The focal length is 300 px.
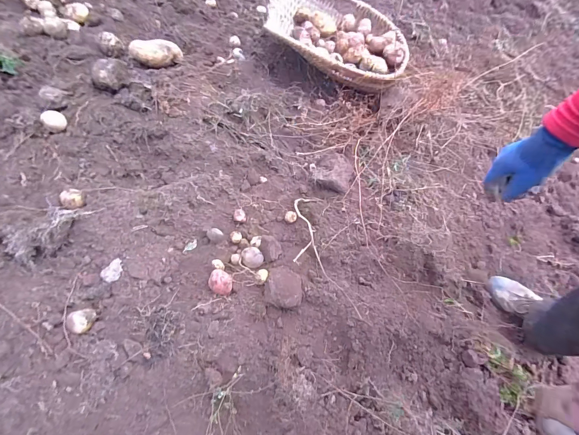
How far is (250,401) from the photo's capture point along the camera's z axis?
609 mm

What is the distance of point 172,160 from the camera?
0.89m

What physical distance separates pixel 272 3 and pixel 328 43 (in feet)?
0.84

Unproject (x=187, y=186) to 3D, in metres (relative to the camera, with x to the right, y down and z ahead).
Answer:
(-0.276, -0.084, 0.805)

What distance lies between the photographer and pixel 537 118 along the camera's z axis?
1446 mm

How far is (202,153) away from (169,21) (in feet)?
2.08

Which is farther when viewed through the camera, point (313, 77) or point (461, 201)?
point (313, 77)

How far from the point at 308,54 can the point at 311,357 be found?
3.138 ft

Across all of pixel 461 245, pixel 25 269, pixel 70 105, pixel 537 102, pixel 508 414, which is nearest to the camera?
pixel 25 269

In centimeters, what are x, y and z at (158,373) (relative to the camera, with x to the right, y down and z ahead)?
(-26.7, 31.9, 60.7)

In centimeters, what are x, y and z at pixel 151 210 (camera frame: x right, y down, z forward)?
(-35.5, -1.9, 76.3)

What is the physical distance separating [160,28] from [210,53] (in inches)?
8.81

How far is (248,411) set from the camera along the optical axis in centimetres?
62.0

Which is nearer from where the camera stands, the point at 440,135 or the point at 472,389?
the point at 472,389

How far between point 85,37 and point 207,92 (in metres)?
0.45

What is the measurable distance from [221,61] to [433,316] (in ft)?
3.61

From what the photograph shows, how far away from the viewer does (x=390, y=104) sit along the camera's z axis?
1160 mm

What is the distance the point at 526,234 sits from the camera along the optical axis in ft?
3.63

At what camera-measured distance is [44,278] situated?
0.66m

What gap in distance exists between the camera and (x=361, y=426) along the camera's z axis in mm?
648

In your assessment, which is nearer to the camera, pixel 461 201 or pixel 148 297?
pixel 148 297

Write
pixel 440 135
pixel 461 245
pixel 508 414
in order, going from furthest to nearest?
1. pixel 440 135
2. pixel 461 245
3. pixel 508 414

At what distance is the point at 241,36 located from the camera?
1187 mm
